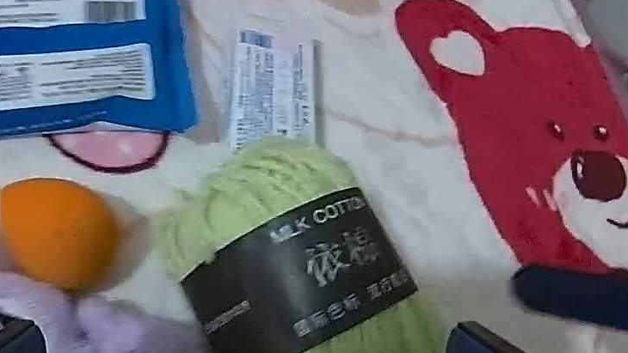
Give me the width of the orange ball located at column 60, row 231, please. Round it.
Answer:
I'd say 5 cm.
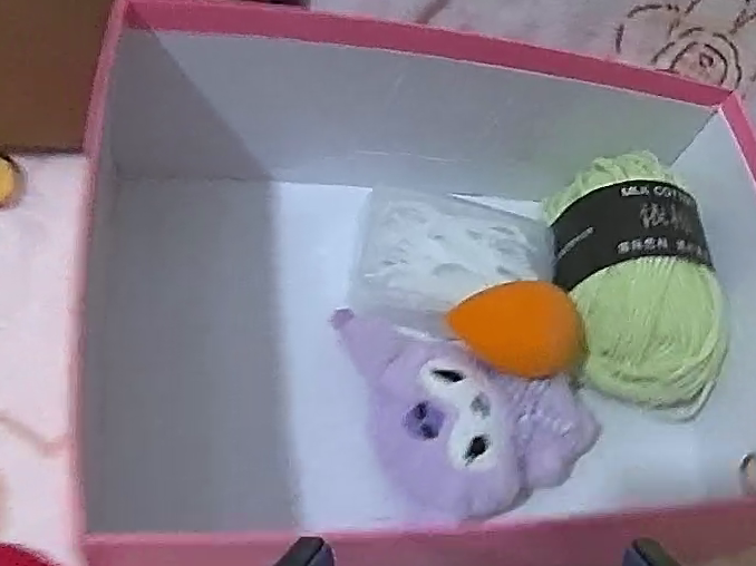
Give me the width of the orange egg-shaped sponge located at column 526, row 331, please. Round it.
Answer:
I'd say 5 cm.
